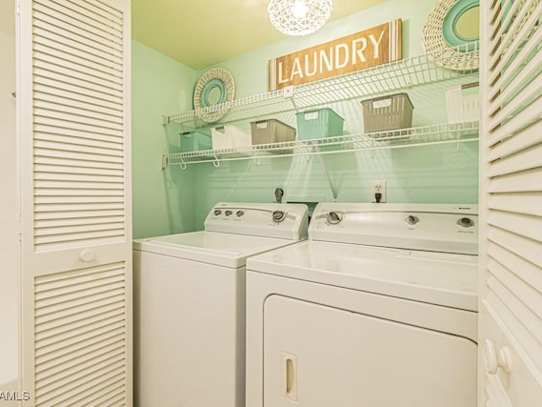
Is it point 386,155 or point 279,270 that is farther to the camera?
point 386,155

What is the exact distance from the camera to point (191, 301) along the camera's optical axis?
1341 millimetres

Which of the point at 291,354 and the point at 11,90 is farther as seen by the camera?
the point at 11,90

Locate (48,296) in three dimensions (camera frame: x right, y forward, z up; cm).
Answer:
(-99, 126, -41)

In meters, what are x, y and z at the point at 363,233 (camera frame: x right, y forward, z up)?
(0.48, 1.50, -0.15)

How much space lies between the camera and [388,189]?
1741mm

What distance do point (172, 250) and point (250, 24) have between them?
5.10 feet

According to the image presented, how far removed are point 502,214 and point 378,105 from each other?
3.53 ft

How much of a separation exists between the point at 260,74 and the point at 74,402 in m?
2.30

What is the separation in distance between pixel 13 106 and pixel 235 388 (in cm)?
240

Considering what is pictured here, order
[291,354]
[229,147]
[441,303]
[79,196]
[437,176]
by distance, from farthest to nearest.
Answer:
1. [229,147]
2. [437,176]
3. [79,196]
4. [291,354]
5. [441,303]

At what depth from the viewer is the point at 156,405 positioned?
154 centimetres

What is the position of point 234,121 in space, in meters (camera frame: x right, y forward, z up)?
(-0.30, 2.34, 0.67)

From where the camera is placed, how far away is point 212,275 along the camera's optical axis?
1266 millimetres

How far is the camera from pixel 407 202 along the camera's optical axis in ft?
5.53

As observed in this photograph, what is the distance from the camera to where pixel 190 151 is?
7.29 ft

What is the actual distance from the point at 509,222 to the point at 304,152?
1502mm

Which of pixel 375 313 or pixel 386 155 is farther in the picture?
pixel 386 155

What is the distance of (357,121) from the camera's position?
183cm

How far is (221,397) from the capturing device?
1240 mm

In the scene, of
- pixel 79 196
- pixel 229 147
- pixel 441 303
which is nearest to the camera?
pixel 441 303

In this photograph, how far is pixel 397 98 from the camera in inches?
56.4

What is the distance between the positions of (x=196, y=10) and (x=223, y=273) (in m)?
1.63
